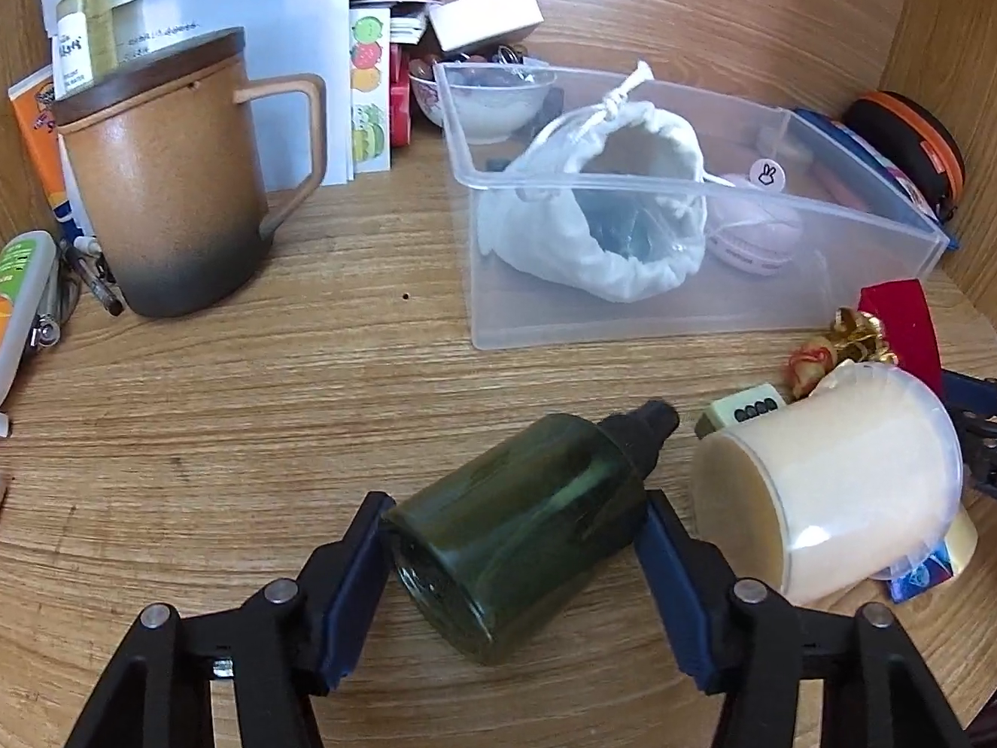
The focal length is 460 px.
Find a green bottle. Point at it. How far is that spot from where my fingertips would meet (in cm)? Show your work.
Where the fingertips would meet: pixel (517, 504), depth ≈ 13.1 cm
Green bottle: pixel (503, 539), depth ≈ 8.4 cm
Ahead = object depth - fingertip depth = 8.4 - 13.1 = -4.7 cm
Right of the fingertips ≈ -0.3 cm
Down from the fingertips ≈ -0.5 cm
Distance = √(ahead² + right² + down²) = √((-4.7)² + (-0.3)² + (-0.5)²) = 4.7 cm
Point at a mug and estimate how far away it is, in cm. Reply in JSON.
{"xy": [160, 138], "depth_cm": 10.9}
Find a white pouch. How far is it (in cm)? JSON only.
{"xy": [624, 247], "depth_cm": 14.6}
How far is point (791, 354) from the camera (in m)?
0.195
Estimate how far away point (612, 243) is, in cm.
14.3
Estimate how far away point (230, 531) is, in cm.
11.7
